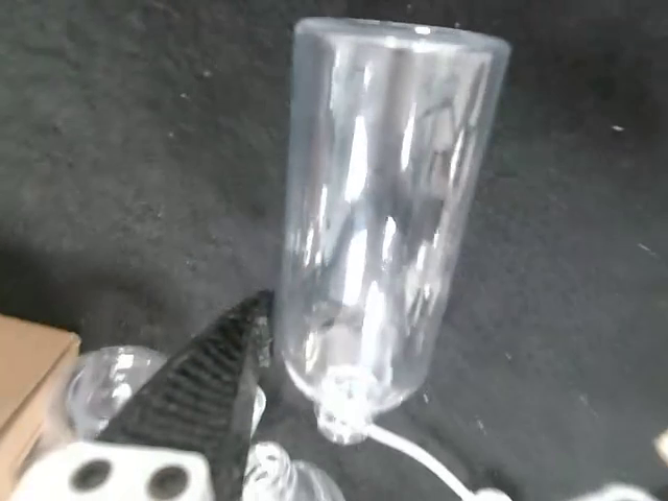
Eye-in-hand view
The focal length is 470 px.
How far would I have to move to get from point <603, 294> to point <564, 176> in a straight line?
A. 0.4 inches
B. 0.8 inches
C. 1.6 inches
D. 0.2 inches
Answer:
C
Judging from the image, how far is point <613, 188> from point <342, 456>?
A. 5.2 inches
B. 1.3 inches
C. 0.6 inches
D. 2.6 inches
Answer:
A
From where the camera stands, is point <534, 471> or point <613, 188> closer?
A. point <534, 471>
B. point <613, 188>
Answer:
B
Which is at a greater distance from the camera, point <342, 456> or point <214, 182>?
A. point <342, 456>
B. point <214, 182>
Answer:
A
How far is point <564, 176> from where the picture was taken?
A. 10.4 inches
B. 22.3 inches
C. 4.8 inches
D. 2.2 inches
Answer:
C
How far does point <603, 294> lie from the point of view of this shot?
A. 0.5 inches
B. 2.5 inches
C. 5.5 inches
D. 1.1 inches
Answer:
C
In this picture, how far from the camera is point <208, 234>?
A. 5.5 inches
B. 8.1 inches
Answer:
A
